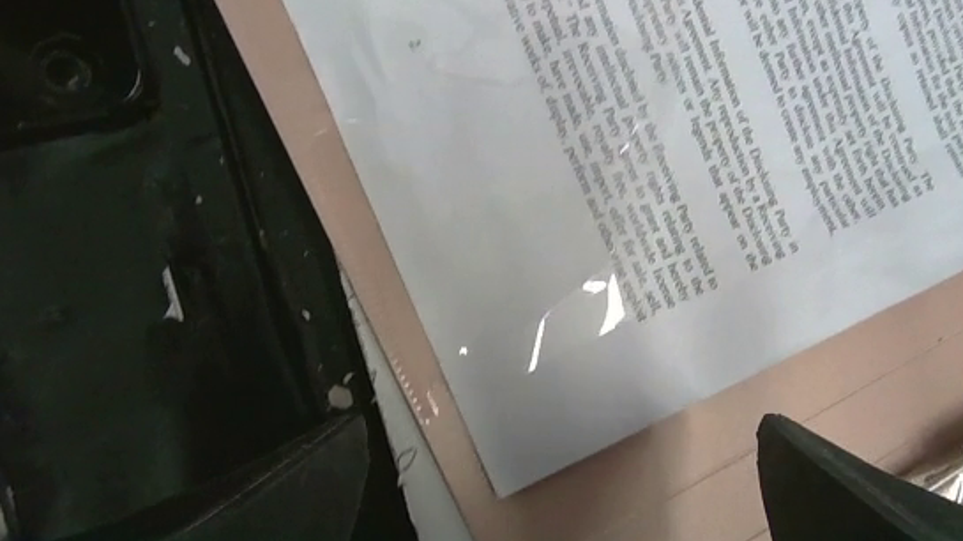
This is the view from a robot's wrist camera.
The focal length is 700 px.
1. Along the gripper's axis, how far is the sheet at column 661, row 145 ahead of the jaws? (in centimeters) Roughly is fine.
7cm
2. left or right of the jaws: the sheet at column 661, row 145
right
